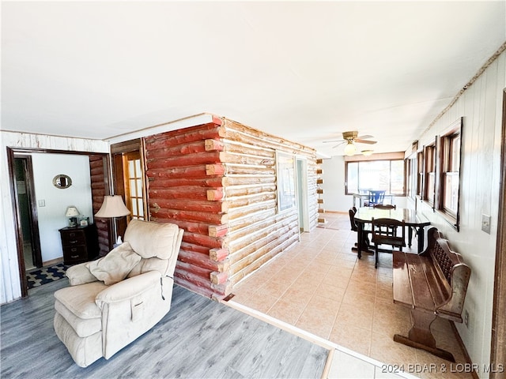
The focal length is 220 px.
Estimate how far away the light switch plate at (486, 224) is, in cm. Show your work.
Endpoints: (486, 214), (485, 232)
Actual span ≈ 13.1 cm
Span in pixels = sqrt((486 - 485)^2 + (232 - 214)^2) = 18 px
Distance = focal length * actual span / span in pixels = 220 * 13.1 / 18 = 160.1 cm
